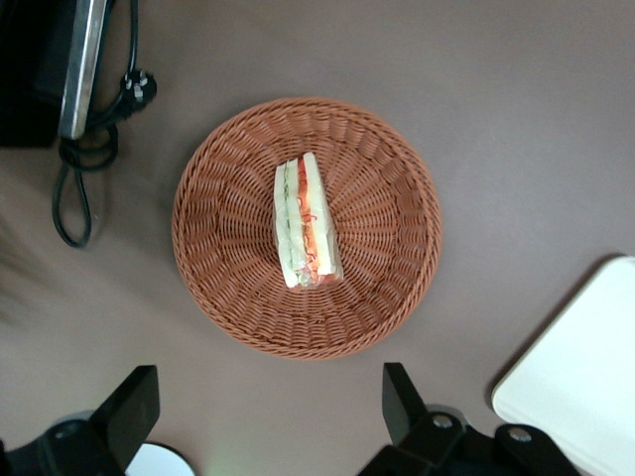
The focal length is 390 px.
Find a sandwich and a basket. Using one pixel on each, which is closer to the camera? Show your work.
Sandwich: at (306, 223), depth ≈ 37.9 cm
Basket: at (217, 227), depth ≈ 46.8 cm
Comparison: 37.9 < 46.8
Answer: sandwich
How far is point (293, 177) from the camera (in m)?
0.414
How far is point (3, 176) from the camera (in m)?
0.469
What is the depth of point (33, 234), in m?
0.486
